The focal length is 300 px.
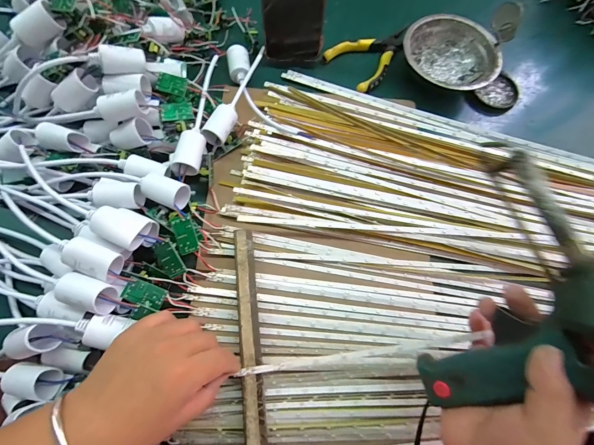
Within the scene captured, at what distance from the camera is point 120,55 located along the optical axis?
1.042 ft

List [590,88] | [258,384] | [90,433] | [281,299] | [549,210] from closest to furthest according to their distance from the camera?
[90,433], [549,210], [258,384], [281,299], [590,88]

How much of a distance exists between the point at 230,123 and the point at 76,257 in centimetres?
21.2

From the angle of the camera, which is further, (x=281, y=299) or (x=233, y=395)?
(x=281, y=299)

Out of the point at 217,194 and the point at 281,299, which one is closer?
the point at 281,299

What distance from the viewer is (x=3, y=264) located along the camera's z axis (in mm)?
309

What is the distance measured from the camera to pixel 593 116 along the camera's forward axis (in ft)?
1.473

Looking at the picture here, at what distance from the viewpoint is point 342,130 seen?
1.237 feet

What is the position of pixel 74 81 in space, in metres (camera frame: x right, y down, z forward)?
(-0.232, -0.147, 0.309)

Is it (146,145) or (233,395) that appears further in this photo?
(146,145)

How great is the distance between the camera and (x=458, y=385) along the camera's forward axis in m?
0.232

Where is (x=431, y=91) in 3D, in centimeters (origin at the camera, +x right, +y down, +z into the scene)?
(19.1, -18.7, 44.3)

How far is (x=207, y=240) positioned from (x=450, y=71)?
15.50 inches

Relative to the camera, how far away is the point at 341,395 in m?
0.288

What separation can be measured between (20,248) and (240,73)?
331mm

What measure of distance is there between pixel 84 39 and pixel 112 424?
1.213ft

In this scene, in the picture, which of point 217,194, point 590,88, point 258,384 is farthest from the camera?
point 590,88

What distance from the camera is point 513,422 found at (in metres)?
0.192

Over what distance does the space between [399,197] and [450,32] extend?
274mm

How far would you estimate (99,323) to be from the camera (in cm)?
24.7

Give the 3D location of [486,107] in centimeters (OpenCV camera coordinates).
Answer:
(26.1, -15.8, 43.2)

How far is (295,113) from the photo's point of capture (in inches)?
15.25

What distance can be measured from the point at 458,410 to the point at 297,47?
47.4 centimetres
